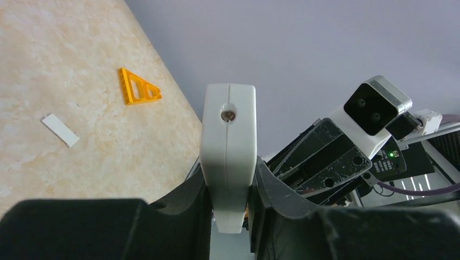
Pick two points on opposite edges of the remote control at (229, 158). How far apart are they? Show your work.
True size: about 2.0 cm
Opposite edges: (199, 158), (256, 158)
Apparent size = 256 - 199 = 57 px
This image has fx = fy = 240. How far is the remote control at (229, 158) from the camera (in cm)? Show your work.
Distance from the camera = focal length * true size / apparent size = 240 * 2.0 / 57 = 8.4 cm
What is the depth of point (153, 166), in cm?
57.4
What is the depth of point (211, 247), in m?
0.651
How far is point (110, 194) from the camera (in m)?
0.450
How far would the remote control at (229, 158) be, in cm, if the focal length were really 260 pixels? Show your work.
Distance from the camera = focal length * true size / apparent size = 260 * 2.0 / 57 = 9.1 cm
